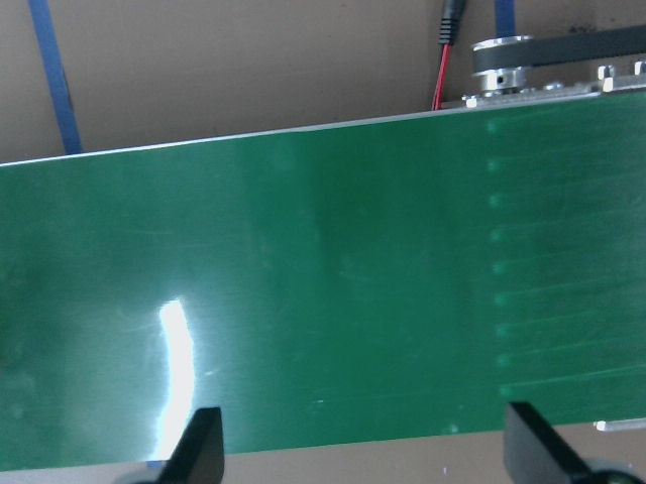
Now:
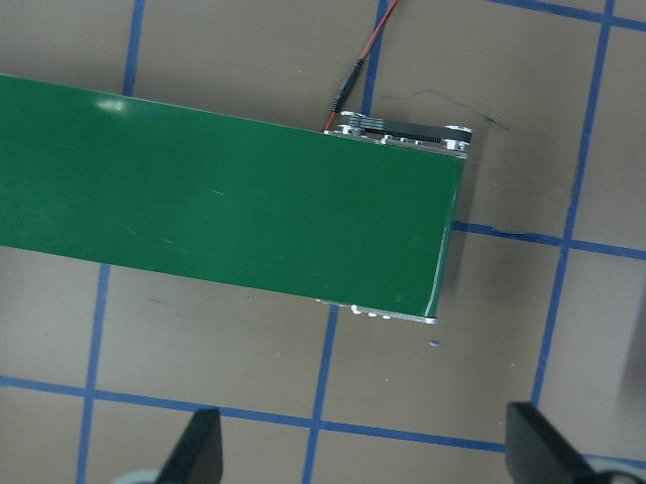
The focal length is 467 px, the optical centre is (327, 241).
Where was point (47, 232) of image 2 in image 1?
[32, 436]
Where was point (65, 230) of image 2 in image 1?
[58, 426]
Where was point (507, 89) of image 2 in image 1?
out of view
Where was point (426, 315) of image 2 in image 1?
out of view
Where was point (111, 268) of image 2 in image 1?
hidden
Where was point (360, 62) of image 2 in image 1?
out of view
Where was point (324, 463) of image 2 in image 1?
out of view
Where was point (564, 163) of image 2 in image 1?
out of view
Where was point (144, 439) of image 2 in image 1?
out of view
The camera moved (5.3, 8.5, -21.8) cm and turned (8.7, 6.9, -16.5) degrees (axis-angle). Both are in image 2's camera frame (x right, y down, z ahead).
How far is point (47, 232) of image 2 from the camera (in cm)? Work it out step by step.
Match in image 1: (32, 436)
Lens distortion: small
Corrected for the turn = (32, 436) rotated by (-8.7, -6.9, 16.5) degrees = (-142, 429)
Parallax in y = 429 - 232 = 197 px
Pixels from centre = 429 - 241 = 188 px
Depth = (focal length · move down - pixels from centre · move ahead) / parallax = (467 · 8.5 - 188 · (-21.8)) / 197 = (3969.5 - (-4098.4)) / 197 = 8067.9 / 197 = 41.0 cm
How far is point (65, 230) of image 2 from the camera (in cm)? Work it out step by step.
Match in image 1: (58, 426)
Lens distortion: small
Corrected for the turn = (58, 426) rotated by (-8.7, -6.9, 16.5) degrees = (-105, 425)
Parallax in y = 425 - 230 = 195 px
Pixels from centre = 425 - 241 = 184 px
Depth = (focal length · move down - pixels from centre · move ahead) / parallax = (467 · 8.5 - 184 · (-21.8)) / 195 = (3969.5 - (-4011.2)) / 195 = 7980.7 / 195 = 40.9 cm
